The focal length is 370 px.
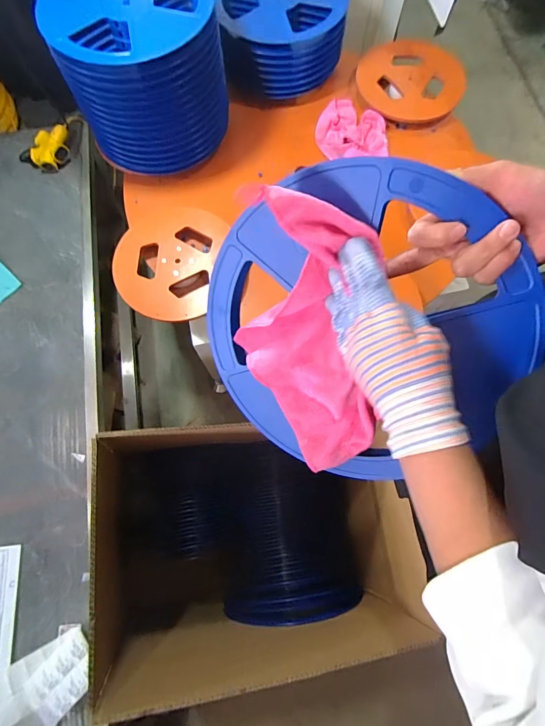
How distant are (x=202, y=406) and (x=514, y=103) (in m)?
1.974

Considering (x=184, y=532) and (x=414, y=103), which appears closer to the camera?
(x=184, y=532)

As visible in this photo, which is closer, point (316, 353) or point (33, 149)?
point (316, 353)

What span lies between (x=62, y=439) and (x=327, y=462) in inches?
24.57

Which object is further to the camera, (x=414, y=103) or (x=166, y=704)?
(x=414, y=103)

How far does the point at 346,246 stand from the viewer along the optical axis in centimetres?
31.7

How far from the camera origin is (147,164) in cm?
85.2

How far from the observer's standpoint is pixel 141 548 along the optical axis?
28.76 inches

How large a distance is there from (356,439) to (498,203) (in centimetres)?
25.4

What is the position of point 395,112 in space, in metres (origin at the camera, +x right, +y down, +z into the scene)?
(0.313, -0.639, 0.944)

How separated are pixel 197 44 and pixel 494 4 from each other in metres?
2.214

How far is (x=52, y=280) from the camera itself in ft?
2.939

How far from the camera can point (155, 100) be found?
0.722 meters

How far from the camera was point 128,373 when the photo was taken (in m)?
1.209

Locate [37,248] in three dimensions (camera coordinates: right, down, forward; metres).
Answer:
(-0.585, -0.285, 0.923)

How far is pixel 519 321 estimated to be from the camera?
0.311 meters

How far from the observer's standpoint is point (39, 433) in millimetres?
784

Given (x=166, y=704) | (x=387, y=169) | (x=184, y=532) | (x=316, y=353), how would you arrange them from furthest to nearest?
(x=184, y=532) → (x=166, y=704) → (x=316, y=353) → (x=387, y=169)

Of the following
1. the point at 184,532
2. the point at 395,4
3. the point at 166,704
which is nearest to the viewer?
the point at 166,704

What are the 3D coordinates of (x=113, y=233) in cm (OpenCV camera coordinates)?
(-59.1, -48.2, 137.5)

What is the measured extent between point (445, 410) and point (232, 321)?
243mm

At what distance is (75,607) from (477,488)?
761 millimetres

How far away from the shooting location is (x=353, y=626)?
28.22 inches
